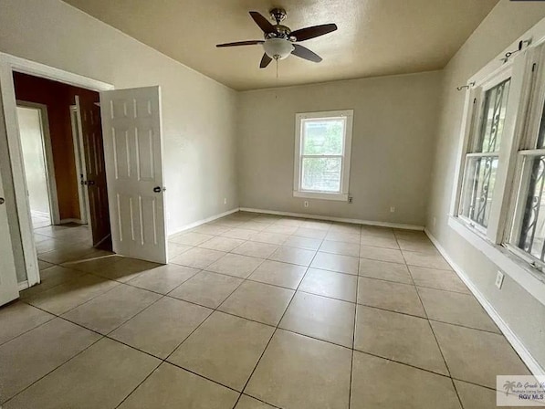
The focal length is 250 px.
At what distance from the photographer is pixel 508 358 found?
5.13 ft

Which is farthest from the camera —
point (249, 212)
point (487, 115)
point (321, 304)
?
point (249, 212)

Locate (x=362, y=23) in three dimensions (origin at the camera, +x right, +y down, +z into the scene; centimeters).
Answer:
(94, -188, 260)

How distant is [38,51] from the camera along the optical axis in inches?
88.2

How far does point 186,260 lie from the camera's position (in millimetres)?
2984

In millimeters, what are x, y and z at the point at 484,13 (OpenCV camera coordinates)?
(1998, -1802, 2342)

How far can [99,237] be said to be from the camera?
3.45 metres

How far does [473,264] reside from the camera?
7.81 feet

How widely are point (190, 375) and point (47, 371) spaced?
0.82m

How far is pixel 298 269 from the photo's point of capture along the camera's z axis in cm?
278

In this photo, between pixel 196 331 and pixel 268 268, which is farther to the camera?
pixel 268 268

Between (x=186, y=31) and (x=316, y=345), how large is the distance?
3.35 m

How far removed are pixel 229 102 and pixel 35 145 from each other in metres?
3.55

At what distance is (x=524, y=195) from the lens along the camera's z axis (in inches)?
71.6

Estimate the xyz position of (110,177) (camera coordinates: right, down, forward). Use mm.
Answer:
(-1916, -316, 2989)

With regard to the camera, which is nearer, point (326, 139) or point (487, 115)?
point (487, 115)

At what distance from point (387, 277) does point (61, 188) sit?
546 centimetres

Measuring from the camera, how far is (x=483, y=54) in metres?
2.45

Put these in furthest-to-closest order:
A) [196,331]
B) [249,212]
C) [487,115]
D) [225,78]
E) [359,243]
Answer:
[249,212]
[225,78]
[359,243]
[487,115]
[196,331]

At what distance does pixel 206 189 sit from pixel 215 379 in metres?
3.62

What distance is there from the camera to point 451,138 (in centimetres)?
323

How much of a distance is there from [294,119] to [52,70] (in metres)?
3.59

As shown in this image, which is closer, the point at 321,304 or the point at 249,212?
the point at 321,304
